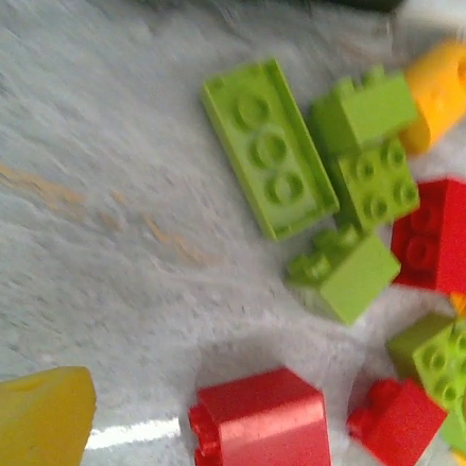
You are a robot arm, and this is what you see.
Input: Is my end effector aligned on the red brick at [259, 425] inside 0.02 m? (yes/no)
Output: No.
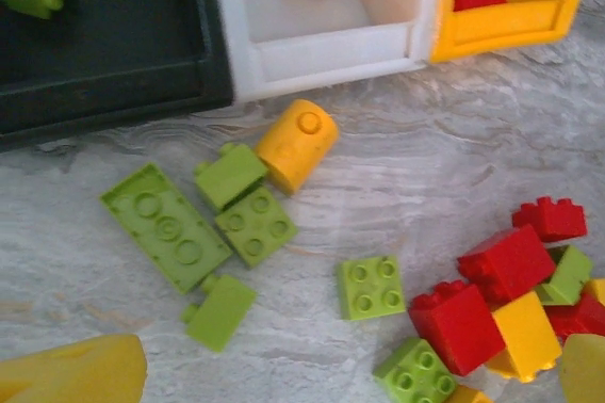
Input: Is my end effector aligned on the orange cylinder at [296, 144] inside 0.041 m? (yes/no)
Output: Yes.
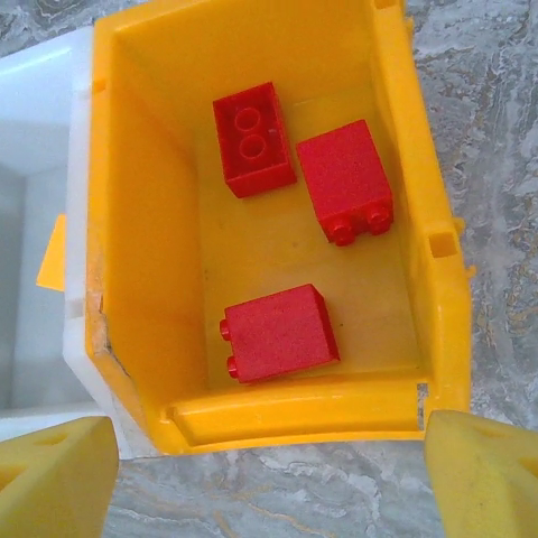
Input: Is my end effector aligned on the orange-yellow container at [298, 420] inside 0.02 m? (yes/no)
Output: No.
